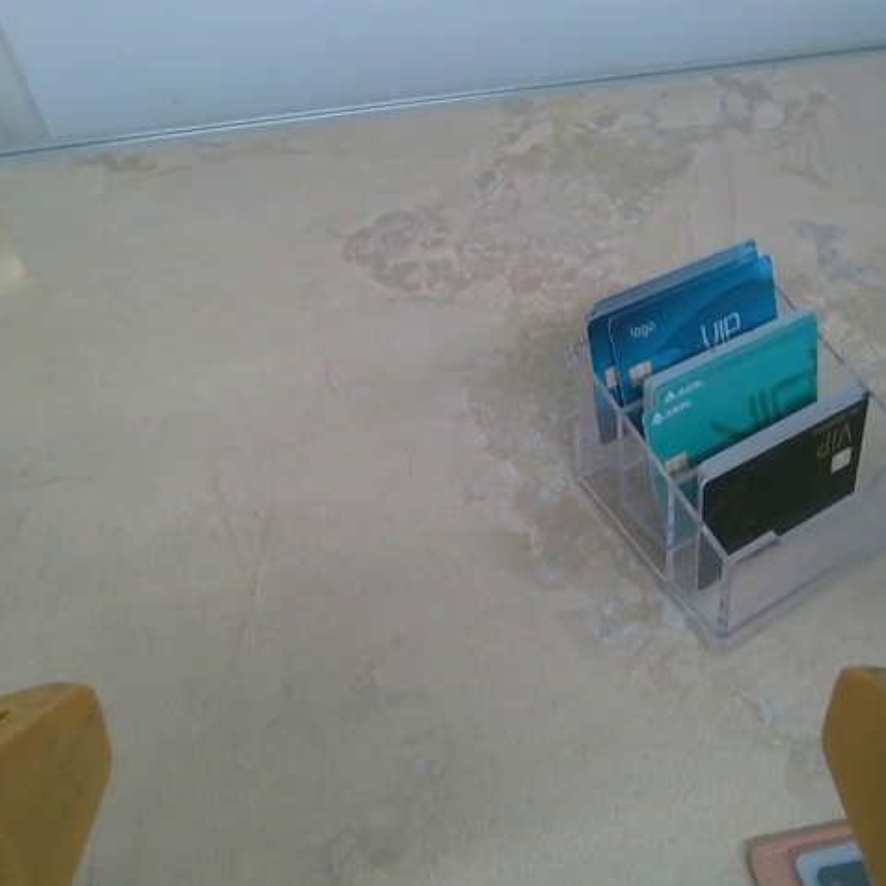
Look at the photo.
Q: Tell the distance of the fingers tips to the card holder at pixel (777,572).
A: approximately 0.236 m
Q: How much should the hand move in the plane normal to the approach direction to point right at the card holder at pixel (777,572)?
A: right 0.128 m, down 0.102 m
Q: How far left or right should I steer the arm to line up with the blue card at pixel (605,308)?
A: right 0.057 m
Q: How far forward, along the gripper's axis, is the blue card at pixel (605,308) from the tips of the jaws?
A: approximately 0.205 m
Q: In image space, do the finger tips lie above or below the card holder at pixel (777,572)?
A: below
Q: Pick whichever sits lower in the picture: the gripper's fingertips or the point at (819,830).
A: the point at (819,830)
